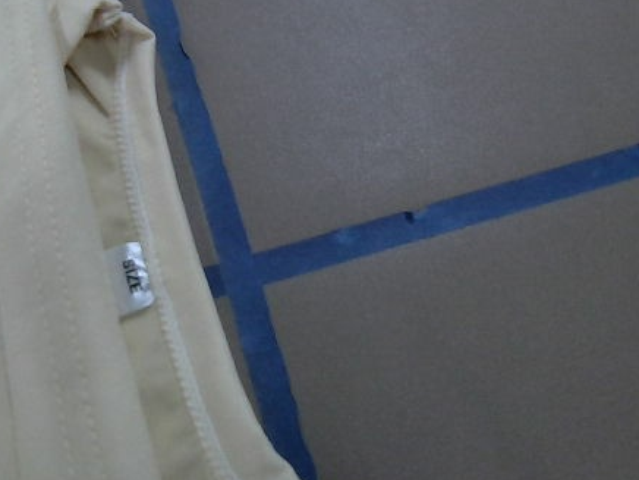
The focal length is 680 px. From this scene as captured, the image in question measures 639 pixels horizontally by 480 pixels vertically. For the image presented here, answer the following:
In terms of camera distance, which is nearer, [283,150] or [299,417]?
[299,417]

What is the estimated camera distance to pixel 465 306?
0.187m

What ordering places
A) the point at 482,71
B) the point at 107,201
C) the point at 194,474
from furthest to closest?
the point at 482,71 > the point at 107,201 > the point at 194,474

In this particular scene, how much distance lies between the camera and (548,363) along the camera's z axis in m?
0.181

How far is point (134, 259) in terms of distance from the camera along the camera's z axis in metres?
0.189

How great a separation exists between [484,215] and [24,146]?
13.4cm

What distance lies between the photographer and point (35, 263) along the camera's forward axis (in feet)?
0.580

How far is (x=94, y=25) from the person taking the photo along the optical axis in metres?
0.211

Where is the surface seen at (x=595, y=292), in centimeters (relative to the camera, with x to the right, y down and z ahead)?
(7.5, 1.4, 19.0)

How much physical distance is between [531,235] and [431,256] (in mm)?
29

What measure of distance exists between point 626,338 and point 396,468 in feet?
0.232

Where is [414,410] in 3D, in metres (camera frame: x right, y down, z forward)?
(0.024, 0.043, 0.176)

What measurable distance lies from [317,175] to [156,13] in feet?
0.271

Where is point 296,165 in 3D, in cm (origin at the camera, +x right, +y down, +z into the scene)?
(-0.7, -2.3, 20.6)

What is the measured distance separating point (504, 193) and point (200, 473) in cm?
11.6

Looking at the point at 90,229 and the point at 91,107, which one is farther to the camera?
the point at 91,107

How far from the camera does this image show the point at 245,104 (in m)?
0.214

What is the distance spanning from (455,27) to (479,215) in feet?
0.223

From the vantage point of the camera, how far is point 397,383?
0.179 metres

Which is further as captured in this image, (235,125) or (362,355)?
(235,125)

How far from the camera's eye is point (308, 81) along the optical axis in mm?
218

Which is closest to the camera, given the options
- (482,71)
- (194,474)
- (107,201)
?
(194,474)

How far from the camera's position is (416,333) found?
0.605ft
